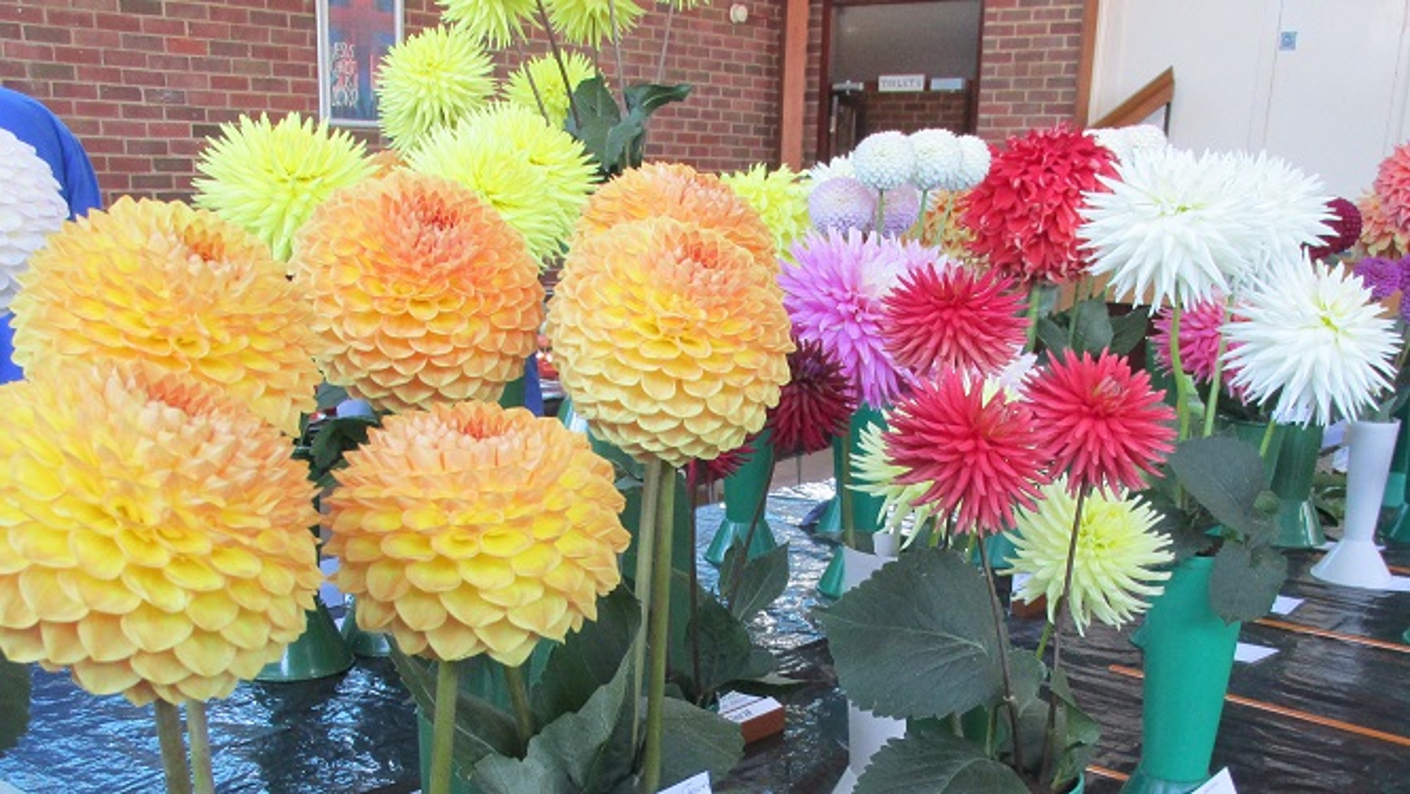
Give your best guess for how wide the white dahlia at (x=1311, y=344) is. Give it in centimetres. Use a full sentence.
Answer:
The white dahlia at (x=1311, y=344) has a width of 15.7 centimetres.
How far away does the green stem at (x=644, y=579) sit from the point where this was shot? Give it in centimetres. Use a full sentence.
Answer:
Along the camera's viewing axis, the green stem at (x=644, y=579) is 109.6 centimetres out.
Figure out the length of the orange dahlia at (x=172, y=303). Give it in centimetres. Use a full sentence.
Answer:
The maximum extent of the orange dahlia at (x=172, y=303) is roughly 16.6 centimetres.
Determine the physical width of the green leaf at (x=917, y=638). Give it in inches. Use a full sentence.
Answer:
The green leaf at (x=917, y=638) has a width of 4.6 inches.
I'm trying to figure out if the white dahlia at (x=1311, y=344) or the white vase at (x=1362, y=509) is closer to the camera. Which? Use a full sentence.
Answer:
Looking at the white dahlia at (x=1311, y=344) and the white vase at (x=1362, y=509), what sits nearer the lens is the white dahlia.
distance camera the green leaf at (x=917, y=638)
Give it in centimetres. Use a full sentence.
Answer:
Measured from the camera, the green leaf at (x=917, y=638) is 121.8 centimetres away.
